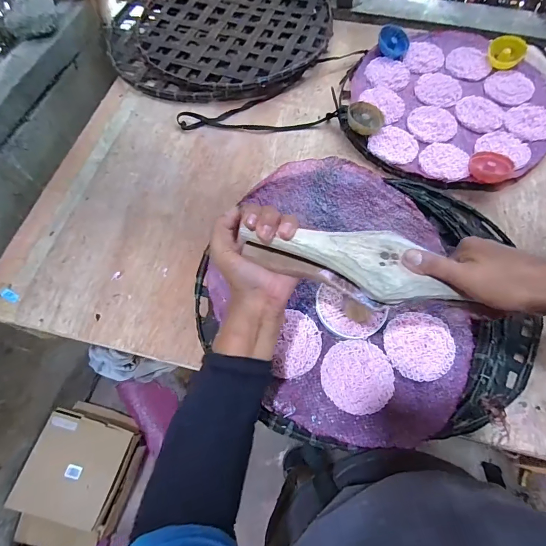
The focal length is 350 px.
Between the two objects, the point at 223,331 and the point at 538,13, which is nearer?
the point at 223,331

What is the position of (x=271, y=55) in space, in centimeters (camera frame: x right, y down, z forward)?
(-0.1, -39.7, 62.5)

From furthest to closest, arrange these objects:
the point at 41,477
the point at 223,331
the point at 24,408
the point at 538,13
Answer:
the point at 41,477, the point at 24,408, the point at 538,13, the point at 223,331

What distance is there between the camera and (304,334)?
417 mm

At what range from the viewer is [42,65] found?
77.6 centimetres

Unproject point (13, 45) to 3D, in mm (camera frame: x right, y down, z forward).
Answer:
(-571, -503, 778)

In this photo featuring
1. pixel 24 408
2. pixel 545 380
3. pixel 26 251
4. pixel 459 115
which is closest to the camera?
pixel 545 380

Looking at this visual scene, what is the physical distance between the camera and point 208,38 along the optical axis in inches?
25.75

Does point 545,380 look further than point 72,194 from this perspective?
No

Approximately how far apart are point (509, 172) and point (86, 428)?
1224 mm

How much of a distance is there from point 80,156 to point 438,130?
0.583 meters

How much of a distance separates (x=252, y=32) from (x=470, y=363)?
2.193 ft

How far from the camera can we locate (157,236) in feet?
1.680

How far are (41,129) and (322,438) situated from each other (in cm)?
89.5

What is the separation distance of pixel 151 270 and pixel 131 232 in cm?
6.8

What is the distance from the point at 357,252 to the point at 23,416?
1020mm

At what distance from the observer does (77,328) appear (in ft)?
1.523

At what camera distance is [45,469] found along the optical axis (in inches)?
40.86

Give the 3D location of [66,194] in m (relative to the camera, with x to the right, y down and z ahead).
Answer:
(-0.310, -0.119, 0.534)

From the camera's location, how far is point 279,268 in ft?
1.122

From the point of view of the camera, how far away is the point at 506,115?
1.847ft

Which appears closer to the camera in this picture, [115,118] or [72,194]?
[72,194]

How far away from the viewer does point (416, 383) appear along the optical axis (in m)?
0.395
